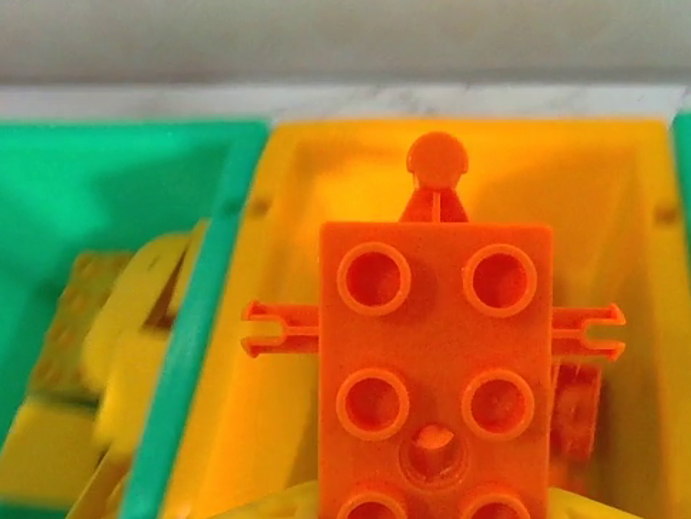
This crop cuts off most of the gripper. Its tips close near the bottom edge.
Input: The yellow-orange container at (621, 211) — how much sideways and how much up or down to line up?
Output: 5.8 cm to the right, then 2.5 cm up
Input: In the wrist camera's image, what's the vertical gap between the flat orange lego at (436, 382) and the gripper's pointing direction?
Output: 3.0 cm up
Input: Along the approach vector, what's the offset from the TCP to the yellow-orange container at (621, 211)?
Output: 9.8 cm
